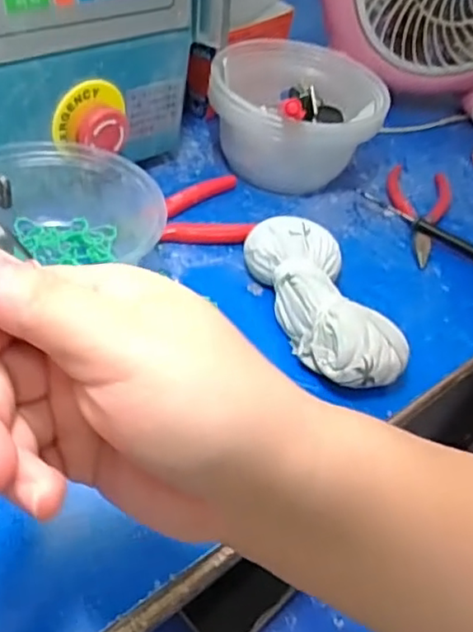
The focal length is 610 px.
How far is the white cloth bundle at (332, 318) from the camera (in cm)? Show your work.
Opposite edges: (263, 220), (383, 387)
True size ≈ 12.8 cm
Size in the image = √((383 − 263)² + (387 − 220)²) = 206 px
Distance from the camera = focal length × true size ÷ size in the image = 610 × 12.8 ÷ 206 = 37.9 cm
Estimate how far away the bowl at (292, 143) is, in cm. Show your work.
Opposite edges: (209, 103), (390, 103)
True size ≈ 14.8 cm
Size in the image = 390 − 209 = 181 px
Distance from the camera = focal length × true size ÷ size in the image = 610 × 14.8 ÷ 181 = 49.9 cm
